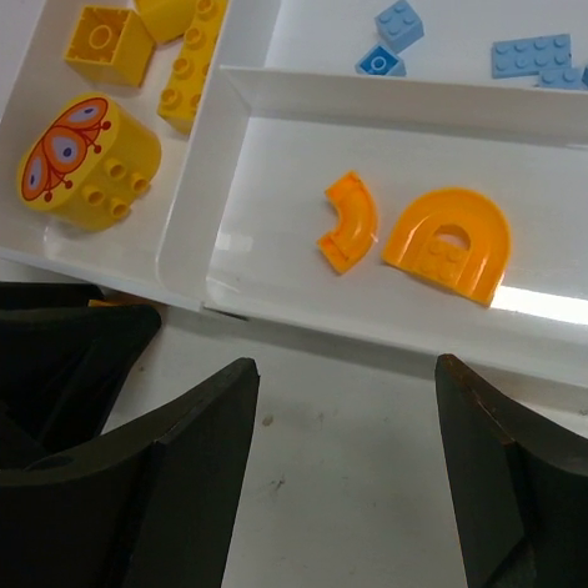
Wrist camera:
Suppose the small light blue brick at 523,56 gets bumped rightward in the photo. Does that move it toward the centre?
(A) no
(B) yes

A

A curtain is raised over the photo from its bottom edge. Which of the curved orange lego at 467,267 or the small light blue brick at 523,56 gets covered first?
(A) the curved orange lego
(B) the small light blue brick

A

